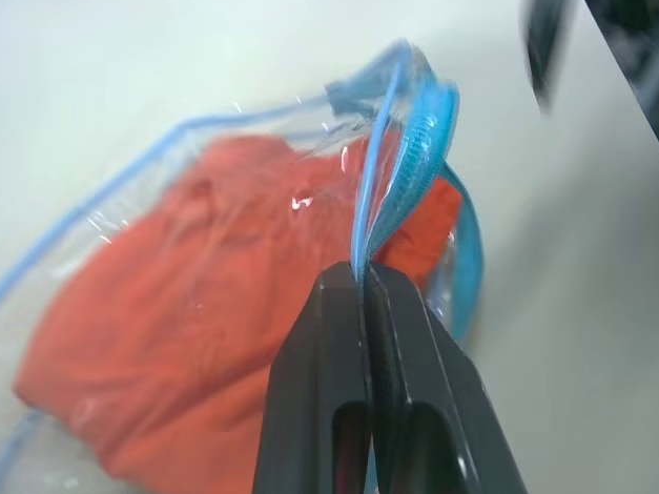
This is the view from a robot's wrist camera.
Q1. Tell me the distance from the camera to the spot at 335,286.
1. 4 cm 2. 21 cm 3. 8 cm 4. 13 cm
A1. 3

Q2. How much distance lies between the spot at 448,114 and the spot at 335,286, point to point?
1. 6 cm 2. 1 cm 3. 3 cm 4. 2 cm
A2. 1

Q3. Which has the larger distance to the camera, the spot at 448,114 or the spot at 391,341?
1. the spot at 448,114 2. the spot at 391,341
A3. 1

Q4. i need the depth for the spot at 364,208
1. 10 cm 2. 6 cm 3. 2 cm 4. 3 cm
A4. 1

Q5. What distance is the spot at 285,353 from the camera at?
1. 3 cm 2. 6 cm 3. 12 cm
A5. 2

Q6. What depth does the camera see the spot at 369,212 at?
1. 6 cm 2. 26 cm 3. 16 cm 4. 10 cm
A6. 4

